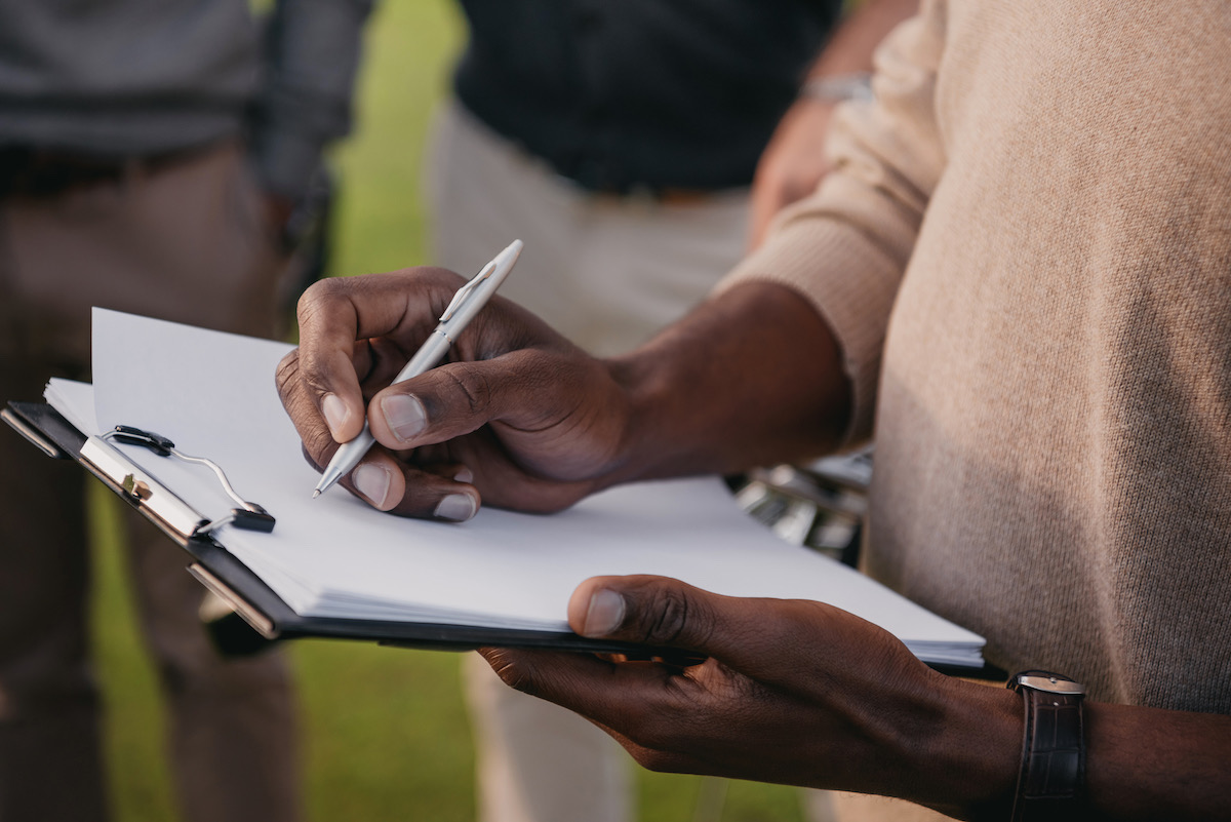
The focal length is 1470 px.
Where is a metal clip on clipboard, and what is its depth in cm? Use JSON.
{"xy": [162, 495], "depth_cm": 44.3}
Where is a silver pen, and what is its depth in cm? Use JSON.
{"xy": [430, 353], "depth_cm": 50.3}
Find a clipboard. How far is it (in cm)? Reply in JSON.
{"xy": [244, 579], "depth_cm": 42.1}
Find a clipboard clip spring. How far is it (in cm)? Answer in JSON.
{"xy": [168, 449], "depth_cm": 47.3}
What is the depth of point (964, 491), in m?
0.517
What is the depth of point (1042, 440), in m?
0.495
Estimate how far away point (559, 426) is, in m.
0.534
